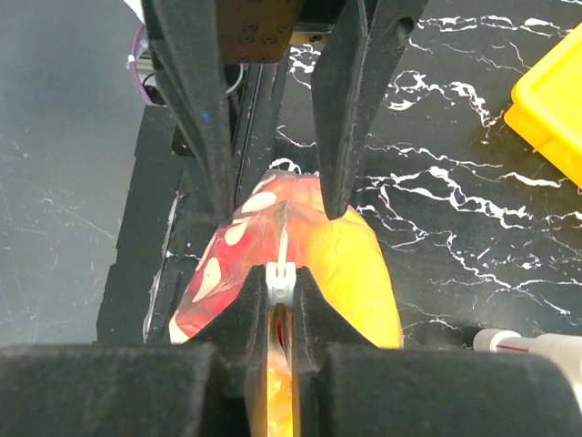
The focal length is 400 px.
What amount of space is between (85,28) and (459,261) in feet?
1.720

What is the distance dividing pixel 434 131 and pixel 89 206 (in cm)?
39.5

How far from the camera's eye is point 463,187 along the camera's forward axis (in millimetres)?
428

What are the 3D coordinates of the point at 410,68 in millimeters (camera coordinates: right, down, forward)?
(139, -174, 461)

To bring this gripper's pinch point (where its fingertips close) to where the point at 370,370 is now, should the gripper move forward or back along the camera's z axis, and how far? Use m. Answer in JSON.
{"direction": "back", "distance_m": 0.116}

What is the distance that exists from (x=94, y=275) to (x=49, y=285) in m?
0.050

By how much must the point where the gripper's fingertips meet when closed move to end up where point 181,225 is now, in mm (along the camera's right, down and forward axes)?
(-117, -13, 281)

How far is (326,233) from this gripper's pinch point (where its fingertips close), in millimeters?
37

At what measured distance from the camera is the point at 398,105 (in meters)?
0.452

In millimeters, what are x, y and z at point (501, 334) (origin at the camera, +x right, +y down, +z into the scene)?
(186, 102, 346)

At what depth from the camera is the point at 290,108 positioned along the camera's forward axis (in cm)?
45.6

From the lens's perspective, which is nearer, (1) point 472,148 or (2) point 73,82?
(1) point 472,148

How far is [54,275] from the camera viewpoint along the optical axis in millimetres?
422

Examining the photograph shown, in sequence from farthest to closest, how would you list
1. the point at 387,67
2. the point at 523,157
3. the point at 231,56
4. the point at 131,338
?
the point at 523,157
the point at 131,338
the point at 231,56
the point at 387,67

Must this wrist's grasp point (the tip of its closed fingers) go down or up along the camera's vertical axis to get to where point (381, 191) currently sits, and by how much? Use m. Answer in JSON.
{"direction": "up", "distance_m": 0.050}

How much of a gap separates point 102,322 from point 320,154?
13.40 inches

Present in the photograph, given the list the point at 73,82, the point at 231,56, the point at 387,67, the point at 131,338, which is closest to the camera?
the point at 387,67

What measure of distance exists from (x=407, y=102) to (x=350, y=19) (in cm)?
33.6

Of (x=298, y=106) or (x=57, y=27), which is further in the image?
(x=57, y=27)

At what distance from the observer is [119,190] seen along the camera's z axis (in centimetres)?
44.0

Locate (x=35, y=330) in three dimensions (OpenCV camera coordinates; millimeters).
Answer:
(-270, 118, 410)

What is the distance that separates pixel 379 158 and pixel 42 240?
0.385 meters

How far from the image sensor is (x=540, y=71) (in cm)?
38.7

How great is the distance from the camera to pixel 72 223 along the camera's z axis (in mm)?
434

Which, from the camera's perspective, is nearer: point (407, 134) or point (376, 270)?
point (376, 270)

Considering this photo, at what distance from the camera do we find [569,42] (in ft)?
1.286

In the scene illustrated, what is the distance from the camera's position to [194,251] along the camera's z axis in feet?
1.391
